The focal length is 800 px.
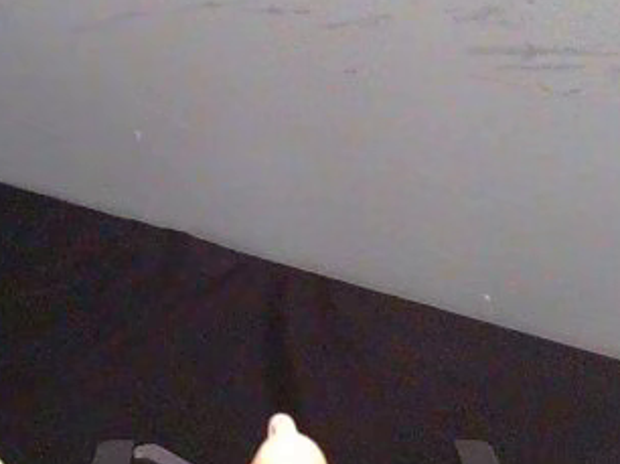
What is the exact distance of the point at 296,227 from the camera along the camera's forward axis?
1.808 feet

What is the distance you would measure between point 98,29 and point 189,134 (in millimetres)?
110

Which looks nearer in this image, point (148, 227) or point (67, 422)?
point (67, 422)

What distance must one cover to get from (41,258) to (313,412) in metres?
0.29

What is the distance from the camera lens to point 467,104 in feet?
1.42

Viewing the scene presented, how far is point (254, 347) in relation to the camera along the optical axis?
47.1 centimetres

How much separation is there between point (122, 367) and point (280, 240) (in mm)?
153

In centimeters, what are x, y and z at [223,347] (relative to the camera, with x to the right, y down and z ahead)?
(-5.2, 6.8, 47.4)

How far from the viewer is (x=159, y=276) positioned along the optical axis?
55.9 cm

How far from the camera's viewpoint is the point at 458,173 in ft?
1.49

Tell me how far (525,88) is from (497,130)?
0.095 ft

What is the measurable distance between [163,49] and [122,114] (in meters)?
0.08

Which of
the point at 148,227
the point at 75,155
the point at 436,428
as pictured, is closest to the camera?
the point at 436,428

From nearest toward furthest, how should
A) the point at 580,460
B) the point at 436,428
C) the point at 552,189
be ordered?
the point at 580,460, the point at 436,428, the point at 552,189

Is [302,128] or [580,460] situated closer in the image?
[580,460]

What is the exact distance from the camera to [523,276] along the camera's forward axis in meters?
0.46

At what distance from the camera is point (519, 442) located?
383 millimetres

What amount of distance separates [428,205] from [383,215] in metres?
0.03

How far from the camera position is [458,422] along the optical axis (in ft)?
1.31

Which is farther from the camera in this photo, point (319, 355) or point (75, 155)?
point (75, 155)

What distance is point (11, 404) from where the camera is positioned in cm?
44.2

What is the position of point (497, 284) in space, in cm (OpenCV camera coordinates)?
(10.8, 3.0, 47.0)

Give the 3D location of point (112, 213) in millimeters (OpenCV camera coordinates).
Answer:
(-170, -16, 677)
